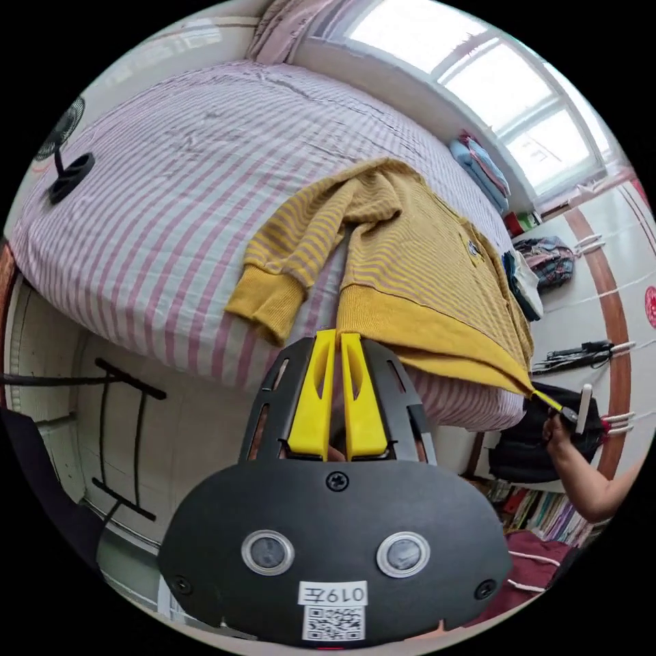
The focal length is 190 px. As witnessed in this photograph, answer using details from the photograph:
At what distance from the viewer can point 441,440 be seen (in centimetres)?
103.0

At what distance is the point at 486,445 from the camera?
3.400 feet

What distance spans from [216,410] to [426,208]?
0.938 meters

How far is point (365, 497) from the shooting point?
4.2 cm

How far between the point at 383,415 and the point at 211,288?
21.6 cm

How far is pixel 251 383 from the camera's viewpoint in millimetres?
226

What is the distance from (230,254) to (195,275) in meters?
0.051

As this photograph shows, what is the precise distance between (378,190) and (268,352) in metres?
0.351

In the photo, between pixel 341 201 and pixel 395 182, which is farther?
pixel 395 182

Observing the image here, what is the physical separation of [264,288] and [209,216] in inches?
5.88

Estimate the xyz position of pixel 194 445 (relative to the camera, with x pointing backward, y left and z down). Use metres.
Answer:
(-0.543, 0.520, 0.428)

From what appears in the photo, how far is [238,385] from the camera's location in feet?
0.741

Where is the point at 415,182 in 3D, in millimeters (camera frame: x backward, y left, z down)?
(-420, -244, -434)

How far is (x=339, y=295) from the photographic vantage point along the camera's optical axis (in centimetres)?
25.0

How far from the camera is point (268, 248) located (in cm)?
22.4

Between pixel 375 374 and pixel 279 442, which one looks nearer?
pixel 279 442

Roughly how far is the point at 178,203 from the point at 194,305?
0.567 feet

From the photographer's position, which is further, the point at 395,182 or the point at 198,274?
the point at 395,182

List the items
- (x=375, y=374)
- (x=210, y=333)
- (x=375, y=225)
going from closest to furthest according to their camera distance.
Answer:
(x=375, y=374)
(x=210, y=333)
(x=375, y=225)

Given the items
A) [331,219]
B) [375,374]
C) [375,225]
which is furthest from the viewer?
[375,225]

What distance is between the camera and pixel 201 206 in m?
0.202

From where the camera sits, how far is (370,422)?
0.225ft

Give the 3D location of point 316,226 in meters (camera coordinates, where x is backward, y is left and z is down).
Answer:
(-0.218, 0.019, -0.132)
